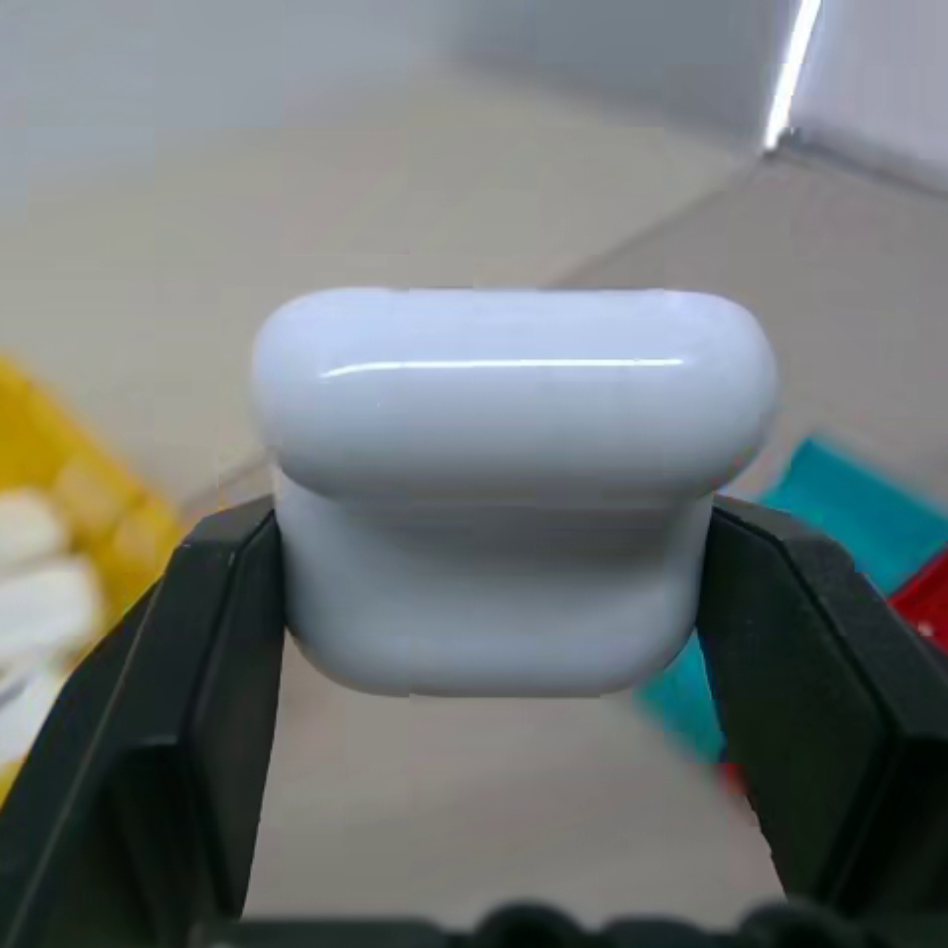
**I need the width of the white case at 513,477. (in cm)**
4.5

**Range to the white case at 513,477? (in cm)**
7.4

